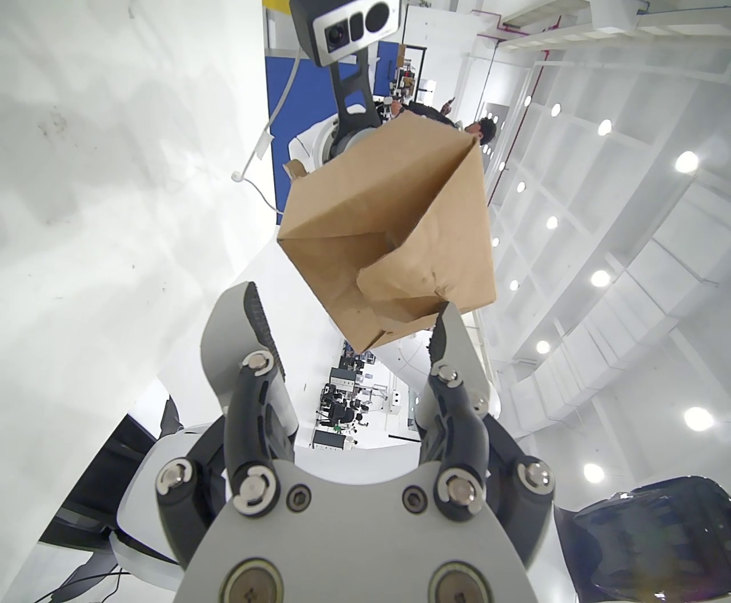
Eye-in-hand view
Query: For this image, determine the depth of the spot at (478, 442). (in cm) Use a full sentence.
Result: The distance from the camera to the spot at (478, 442) is 7.1 cm.
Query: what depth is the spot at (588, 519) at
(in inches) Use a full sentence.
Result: The depth of the spot at (588, 519) is 14.5 in.
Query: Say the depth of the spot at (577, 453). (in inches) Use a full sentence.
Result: Relative to the camera, the spot at (577, 453) sits at a depth of 150.6 in.
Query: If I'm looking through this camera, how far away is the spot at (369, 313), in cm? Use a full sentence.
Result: Relative to the camera, the spot at (369, 313) sits at a depth of 12.9 cm.
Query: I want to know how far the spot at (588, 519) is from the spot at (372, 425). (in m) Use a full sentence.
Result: Measured point to point, the spot at (588, 519) and the spot at (372, 425) are 6.597 m apart.
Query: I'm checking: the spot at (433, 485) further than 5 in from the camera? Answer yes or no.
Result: No
